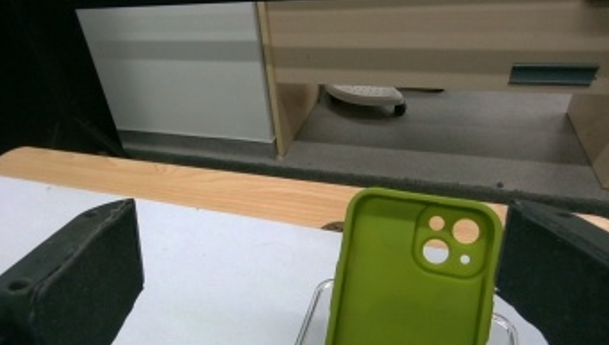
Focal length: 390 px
Query: In the actual world, the case at (411, 324) is how far from the point at (300, 220)?
Result: 21.6cm
Query: Report the depth value at the case at (411, 324).
Result: 19.8cm
Query: Can you tell how far the point at (349, 315) is from the camera?
Result: 20.6cm
Query: Please report how much more distance separates the camera from the point at (434, 100) than from the point at (220, 179).
Result: 151.4cm
Query: How far into the scene is the point at (367, 31), counting from the camera?
Result: 126.8cm
Query: How far away does the point at (143, 165) sit from the point where this was shot?
Result: 51.9cm
